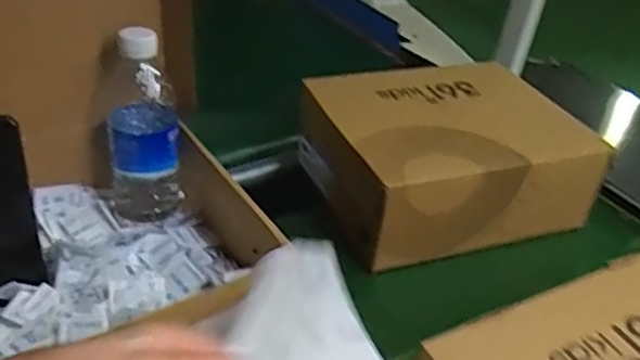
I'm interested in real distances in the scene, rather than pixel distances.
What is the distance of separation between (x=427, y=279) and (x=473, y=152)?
0.480ft

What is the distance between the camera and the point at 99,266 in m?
0.56

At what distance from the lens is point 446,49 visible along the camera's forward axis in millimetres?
1220

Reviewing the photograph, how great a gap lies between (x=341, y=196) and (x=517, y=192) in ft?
0.61

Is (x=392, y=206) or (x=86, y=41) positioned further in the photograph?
(x=392, y=206)

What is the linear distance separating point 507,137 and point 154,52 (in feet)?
1.26

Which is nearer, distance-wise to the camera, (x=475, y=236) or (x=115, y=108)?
(x=115, y=108)

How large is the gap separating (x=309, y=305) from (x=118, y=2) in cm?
30.6

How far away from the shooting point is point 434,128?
72.9 cm

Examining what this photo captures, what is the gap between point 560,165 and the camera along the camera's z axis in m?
0.69

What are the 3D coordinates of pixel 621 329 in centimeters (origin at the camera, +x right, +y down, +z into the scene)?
(23.6, 11.7, 51.6)

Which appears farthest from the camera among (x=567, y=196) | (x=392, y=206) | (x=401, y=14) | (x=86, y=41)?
(x=401, y=14)

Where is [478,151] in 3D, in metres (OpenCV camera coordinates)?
(0.167, -0.030, 0.692)

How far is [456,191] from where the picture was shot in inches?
26.21

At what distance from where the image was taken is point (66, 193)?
2.056ft

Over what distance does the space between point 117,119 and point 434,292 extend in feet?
1.23

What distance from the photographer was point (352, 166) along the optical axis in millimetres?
676

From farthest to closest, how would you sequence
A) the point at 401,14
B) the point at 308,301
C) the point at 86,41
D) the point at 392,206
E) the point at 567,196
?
the point at 401,14
the point at 567,196
the point at 392,206
the point at 86,41
the point at 308,301

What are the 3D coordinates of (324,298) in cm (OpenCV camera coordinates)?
(0.3, 8.4, 46.7)

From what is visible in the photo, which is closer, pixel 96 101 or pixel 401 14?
pixel 96 101

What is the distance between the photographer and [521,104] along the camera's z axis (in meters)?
0.77

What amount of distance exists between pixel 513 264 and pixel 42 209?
1.648 ft

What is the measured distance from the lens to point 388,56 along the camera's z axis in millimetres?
1124
